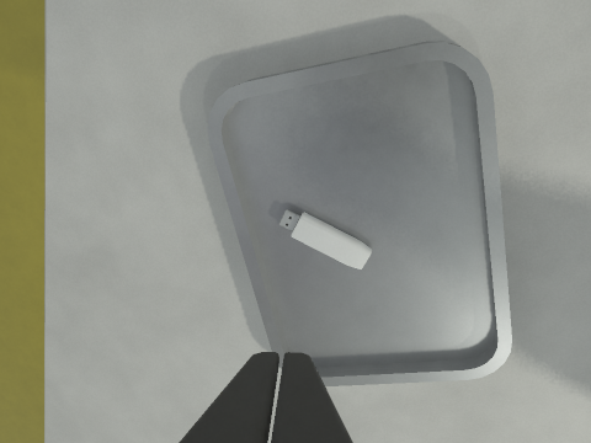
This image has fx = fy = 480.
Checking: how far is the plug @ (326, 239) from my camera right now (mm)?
206 mm
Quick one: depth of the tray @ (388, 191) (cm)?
19.8 cm
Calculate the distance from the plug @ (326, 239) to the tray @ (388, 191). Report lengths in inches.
1.3 in
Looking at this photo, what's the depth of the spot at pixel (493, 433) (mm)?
241 mm
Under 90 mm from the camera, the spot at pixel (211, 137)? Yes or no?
No
